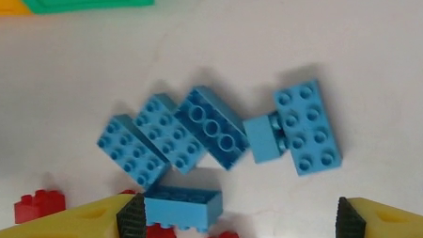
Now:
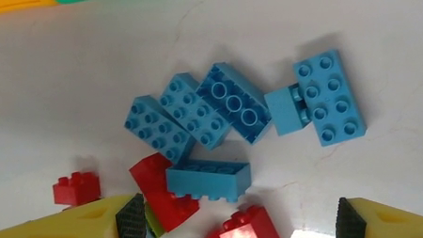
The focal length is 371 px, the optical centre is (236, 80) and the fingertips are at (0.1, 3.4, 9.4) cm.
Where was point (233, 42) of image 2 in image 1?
[214, 66]
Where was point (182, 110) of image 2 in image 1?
[158, 132]
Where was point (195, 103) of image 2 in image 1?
[172, 125]
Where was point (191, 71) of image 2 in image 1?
[169, 92]
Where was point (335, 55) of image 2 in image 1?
[315, 86]
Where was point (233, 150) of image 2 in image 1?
[206, 177]
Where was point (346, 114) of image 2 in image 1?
[324, 144]
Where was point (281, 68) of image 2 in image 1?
[261, 94]
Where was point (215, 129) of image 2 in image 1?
[191, 153]
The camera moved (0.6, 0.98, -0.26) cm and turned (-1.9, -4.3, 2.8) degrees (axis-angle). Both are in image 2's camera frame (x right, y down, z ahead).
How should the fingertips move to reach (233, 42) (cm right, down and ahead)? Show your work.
Match in image 1: (214, 66)
Lens distortion: small
Corrected for the turn = (214, 66) rotated by (1.9, 4.3, -2.8) degrees = (241, 54)
Shift in y = 54 - 42 = 12 px
Pixels from centre = 54 - 80 = -26 px
Depth = (focal length * move down - pixels from centre * move ahead) / shift = (371 * 0.98 - (-26) * (-0.26)) / 12 = (363.58 - 6.76) / 12 = 356.82 / 12 = 29.7 cm
Right of the camera = (x - centre x) * depth / focal length = (233 - 236) * 29.7 / 371 = -0.2 cm
Down from the camera = (y - centre y) * depth / focal length = (42 - 80) * 29.7 / 371 = -3.0 cm
Offset = (right, down, depth) - fingertips = (-0.2, -3.0, 29.7) - (0.1, 3.4, 9.4) = (-0.3, -6.4, 20.3) cm
Between the fingers? no
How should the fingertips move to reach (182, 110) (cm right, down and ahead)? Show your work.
Match in image 1: (158, 132)
Lens distortion: small
Corrected for the turn = (158, 132) rotated by (1.9, 4.3, -2.8) degrees = (189, 122)
Shift in y = 122 - 110 = 12 px
Pixels from centre = 122 - 80 = 42 px
Depth = (focal length * move down - pixels from centre * move ahead) / shift = (371 * 0.98 - 42 * (-0.26)) / 12 = (363.58 - (-10.92)) / 12 = 374.5 / 12 = 31.2 cm
Right of the camera = (x - centre x) * depth / focal length = (182 - 236) * 31.2 / 371 = -4.5 cm
Down from the camera = (y - centre y) * depth / focal length = (110 - 80) * 31.2 / 371 = 2.5 cm
Offset = (right, down, depth) - fingertips = (-4.5, 2.5, 31.2) - (0.1, 3.4, 9.4) = (-4.6, -0.9, 21.8) cm
Between the fingers? no
